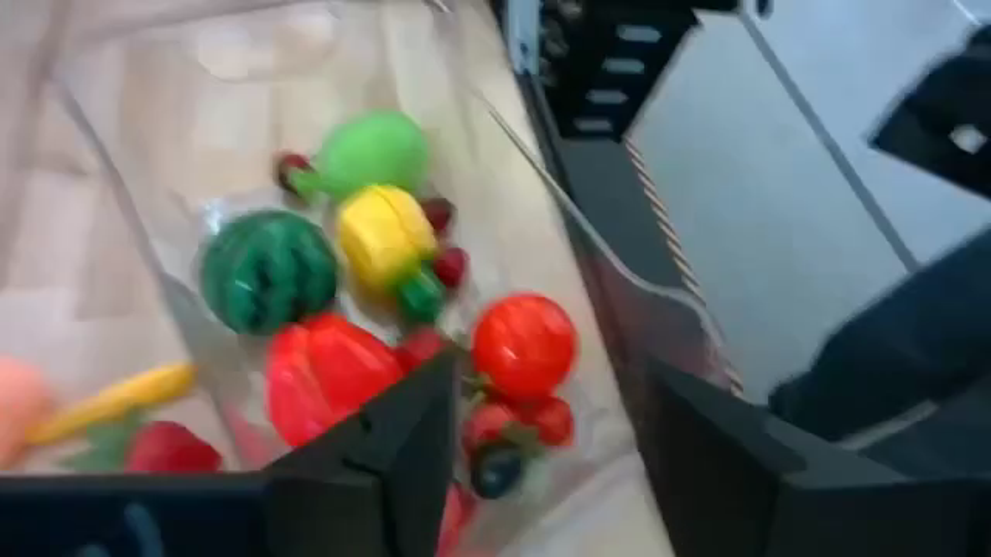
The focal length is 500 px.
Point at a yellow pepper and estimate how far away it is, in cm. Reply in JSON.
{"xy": [387, 240], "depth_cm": 25.3}
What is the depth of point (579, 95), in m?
0.578
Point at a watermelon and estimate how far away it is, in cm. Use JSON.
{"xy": [267, 271], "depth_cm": 21.2}
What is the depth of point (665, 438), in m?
0.088
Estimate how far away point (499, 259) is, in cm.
31.7
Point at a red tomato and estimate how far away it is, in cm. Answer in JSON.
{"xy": [524, 344], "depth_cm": 24.2}
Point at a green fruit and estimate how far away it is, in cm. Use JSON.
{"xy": [372, 152], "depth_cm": 27.8}
